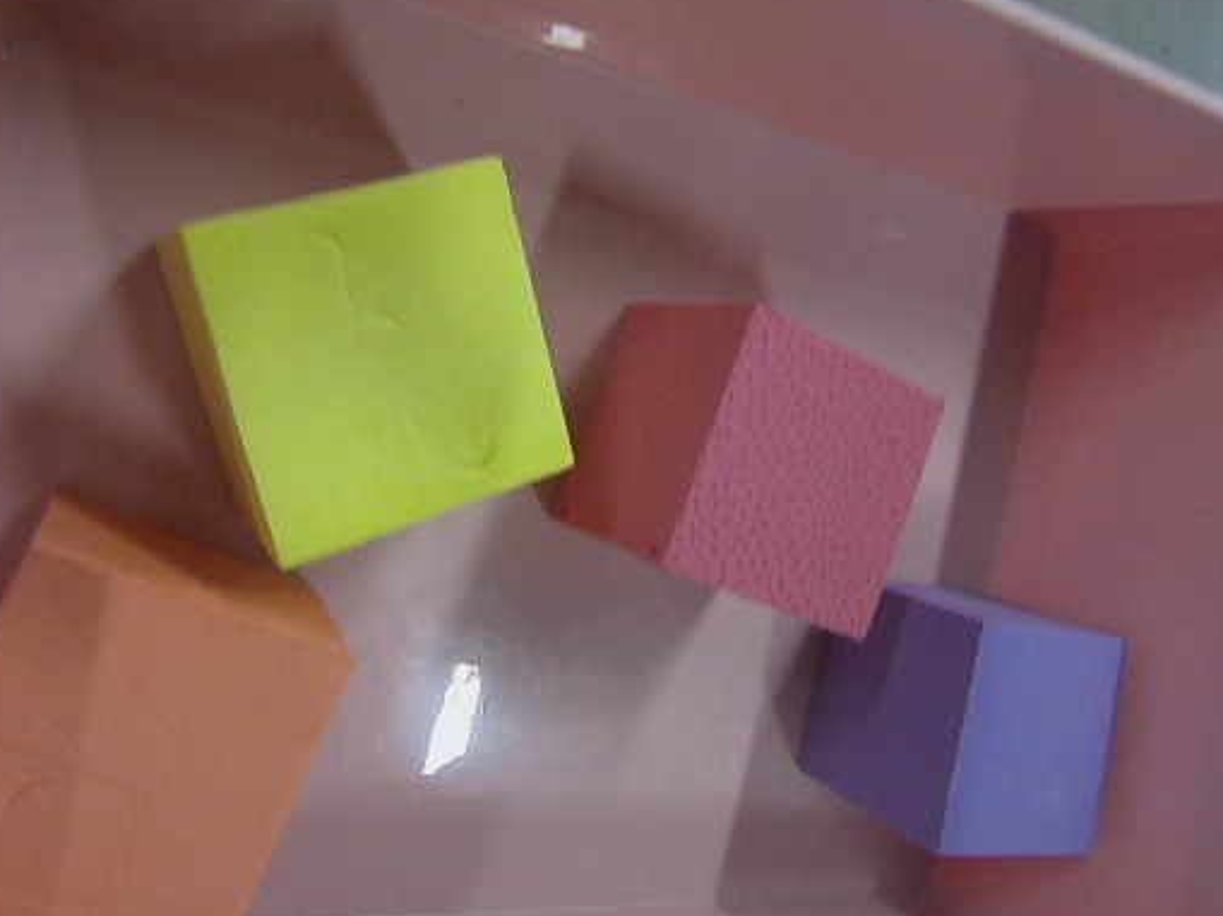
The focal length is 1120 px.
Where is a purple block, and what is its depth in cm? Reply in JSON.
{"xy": [962, 722], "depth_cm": 30.6}
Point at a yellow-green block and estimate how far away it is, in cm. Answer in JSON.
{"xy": [359, 320], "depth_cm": 22.2}
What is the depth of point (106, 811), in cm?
20.3
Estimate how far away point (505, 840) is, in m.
0.31
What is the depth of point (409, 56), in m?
0.28
